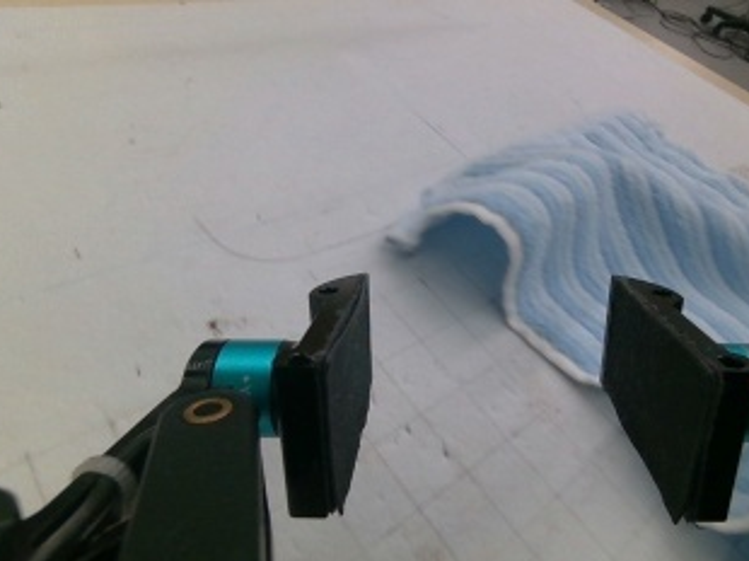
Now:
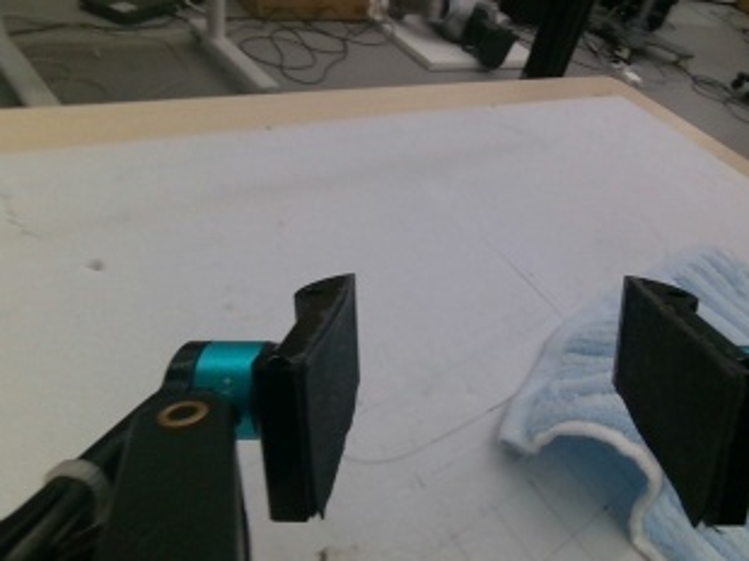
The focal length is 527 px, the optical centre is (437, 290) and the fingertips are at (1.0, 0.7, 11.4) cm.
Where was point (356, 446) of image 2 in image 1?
[254, 250]
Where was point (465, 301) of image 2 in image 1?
[373, 146]
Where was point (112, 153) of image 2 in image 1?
[11, 15]
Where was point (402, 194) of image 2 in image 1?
[318, 62]
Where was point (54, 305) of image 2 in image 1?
out of view
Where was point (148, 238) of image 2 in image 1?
[49, 85]
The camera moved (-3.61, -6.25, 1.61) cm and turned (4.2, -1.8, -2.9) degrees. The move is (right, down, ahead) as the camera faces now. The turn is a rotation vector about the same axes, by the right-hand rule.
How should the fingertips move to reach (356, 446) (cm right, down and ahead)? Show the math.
Match in image 1: (254, 250)
Lens distortion: small
With the camera's turn undone = (254, 250) rotated by (-4.2, 1.8, 2.9) degrees = (274, 280)
Disparity in y = 280 - 446 = -166 px
Pixels from centre = 280 - 290 = -10 px
Depth = (focal length × move down - pixels from centre × move ahead) / disparity = (527 × (-6.25) - (-10) × 1.61) / (-166) = (-3293.75 - (-16.1)) / (-166) = -3277.65 / (-166) = 19.7 cm
Right of the camera = (x - centre x) × depth / focal length = (356 - 437) × 19.7 / 527 = -3.0 cm
Down from the camera = (y - centre y) × depth / focal length = (446 - 290) × 19.7 / 527 = 5.8 cm
Offset = (right, down, depth) - fingertips = (-3.0, 5.8, 19.7) - (1.0, 0.7, 11.4) = (-4.0, 5.1, 8.3) cm
Is that point where the fingertips would close? no
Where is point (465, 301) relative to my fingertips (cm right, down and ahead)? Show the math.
Match in image 1: (373, 146)
Lens distortion: small
With the camera's turn undone = (373, 146) rotated by (-4.2, 1.8, 2.9) degrees = (397, 185)
Disparity in y = 185 - 301 = -116 px
Pixels from centre = 185 - 290 = -105 px
Depth = (focal length × move down - pixels from centre × move ahead) / disparity = (527 × (-6.25) - (-105) × 1.61) / (-116) = (-3293.75 - (-169.05)) / (-116) = -3124.7 / (-116) = 26.9 cm
Right of the camera = (x - centre x) × depth / focal length = (465 - 437) × 26.9 / 527 = 1.4 cm
Down from the camera = (y - centre y) × depth / focal length = (301 - 290) × 26.9 / 527 = 0.6 cm
Offset = (right, down, depth) - fingertips = (1.4, 0.6, 26.9) - (1.0, 0.7, 11.4) = (0.4, -0.1, 15.5) cm
Is that point where the fingertips would close? no
